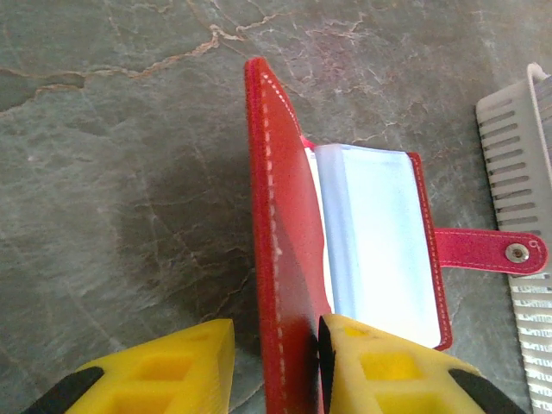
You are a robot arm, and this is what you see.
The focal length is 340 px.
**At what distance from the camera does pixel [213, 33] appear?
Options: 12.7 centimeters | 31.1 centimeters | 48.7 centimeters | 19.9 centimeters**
12.7 centimeters

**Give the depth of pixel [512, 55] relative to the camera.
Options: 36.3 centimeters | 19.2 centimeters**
36.3 centimeters

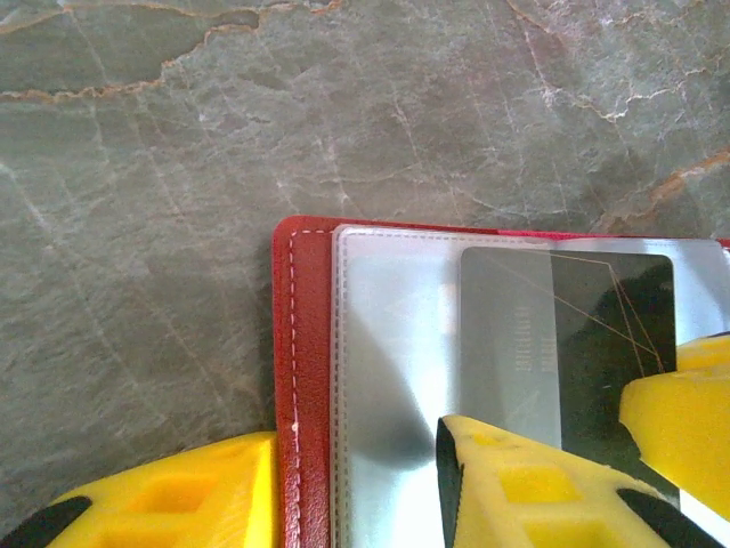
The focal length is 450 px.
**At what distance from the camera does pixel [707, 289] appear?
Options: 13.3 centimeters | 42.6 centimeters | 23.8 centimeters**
13.3 centimeters

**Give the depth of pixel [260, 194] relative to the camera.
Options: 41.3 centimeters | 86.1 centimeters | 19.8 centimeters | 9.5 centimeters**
9.5 centimeters

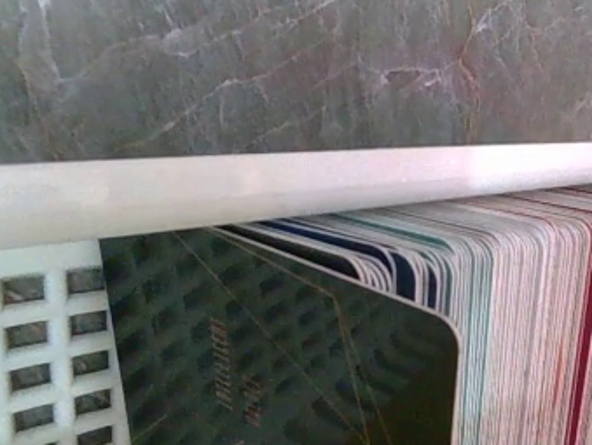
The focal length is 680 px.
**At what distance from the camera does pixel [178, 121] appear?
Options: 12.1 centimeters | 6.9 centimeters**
12.1 centimeters

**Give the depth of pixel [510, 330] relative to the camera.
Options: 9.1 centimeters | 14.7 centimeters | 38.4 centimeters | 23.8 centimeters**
9.1 centimeters

